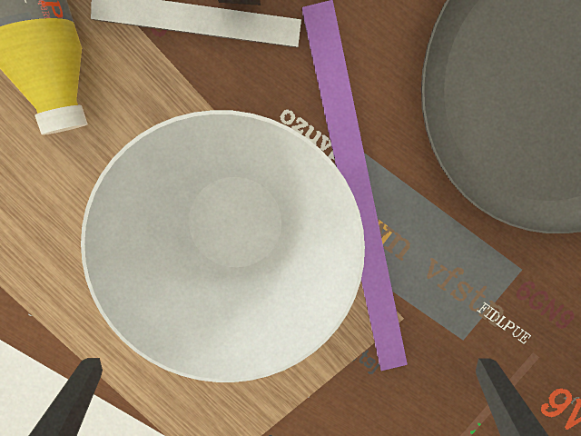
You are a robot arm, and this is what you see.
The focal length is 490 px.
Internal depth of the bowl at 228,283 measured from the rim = 8.4 centimetres
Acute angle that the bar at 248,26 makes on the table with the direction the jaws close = 7°
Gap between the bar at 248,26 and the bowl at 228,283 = 7.8 centimetres
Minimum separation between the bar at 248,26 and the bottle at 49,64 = 1.3 centimetres
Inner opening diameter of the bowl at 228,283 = 16.3 centimetres
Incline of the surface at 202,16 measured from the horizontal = 0°
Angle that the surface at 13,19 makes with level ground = 6°
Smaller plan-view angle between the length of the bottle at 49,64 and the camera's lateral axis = 76°
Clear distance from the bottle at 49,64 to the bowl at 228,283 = 5.7 centimetres
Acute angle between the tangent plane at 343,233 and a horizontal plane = 66°
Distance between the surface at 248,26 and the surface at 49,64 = 13.2 centimetres
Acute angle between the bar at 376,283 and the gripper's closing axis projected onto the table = 76°
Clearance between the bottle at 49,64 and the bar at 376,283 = 15.2 centimetres
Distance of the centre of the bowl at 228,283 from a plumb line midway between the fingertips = 3.8 centimetres
